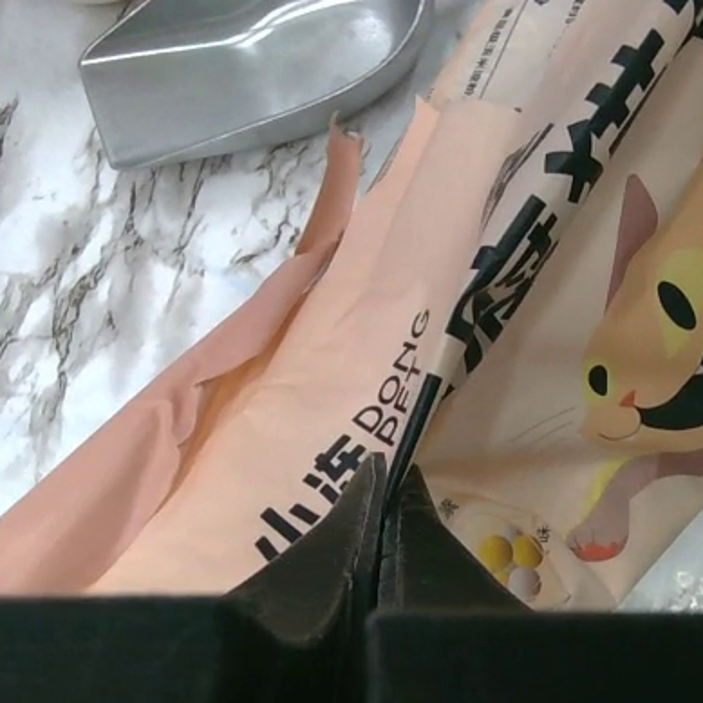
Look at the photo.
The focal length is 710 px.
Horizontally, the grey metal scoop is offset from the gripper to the left.
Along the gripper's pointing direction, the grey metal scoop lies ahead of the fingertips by 8.5 inches.
